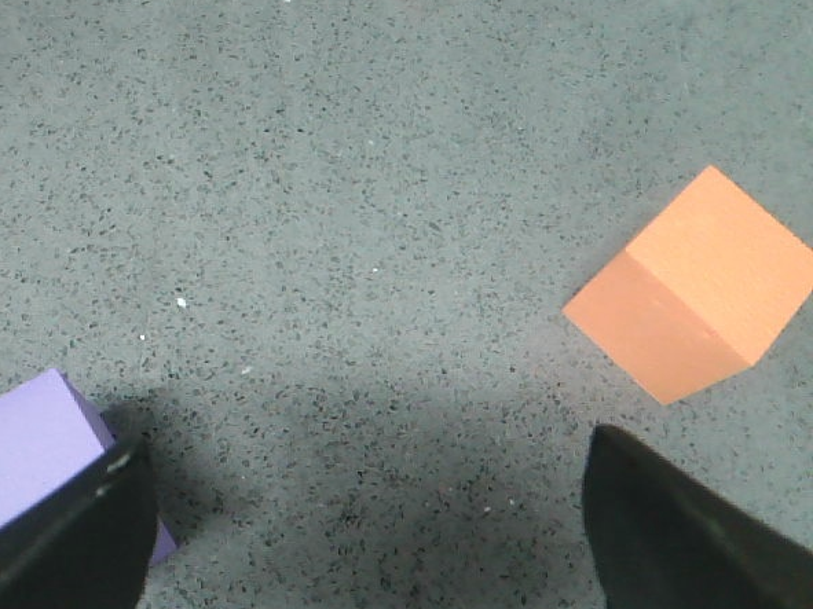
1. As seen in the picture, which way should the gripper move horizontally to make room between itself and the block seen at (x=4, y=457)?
right
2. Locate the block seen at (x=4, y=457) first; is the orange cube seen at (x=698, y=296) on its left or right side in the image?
right
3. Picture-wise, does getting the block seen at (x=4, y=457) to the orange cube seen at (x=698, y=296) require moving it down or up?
up
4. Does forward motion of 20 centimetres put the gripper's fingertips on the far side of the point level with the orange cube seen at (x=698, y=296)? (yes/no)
yes
